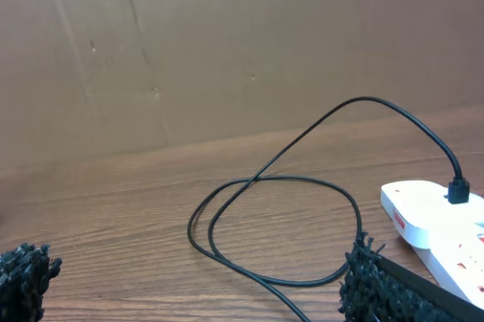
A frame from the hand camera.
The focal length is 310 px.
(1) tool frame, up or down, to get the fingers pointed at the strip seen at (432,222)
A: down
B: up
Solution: A
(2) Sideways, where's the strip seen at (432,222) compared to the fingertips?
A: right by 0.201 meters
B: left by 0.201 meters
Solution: A
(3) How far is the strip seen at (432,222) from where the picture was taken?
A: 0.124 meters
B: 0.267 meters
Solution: B
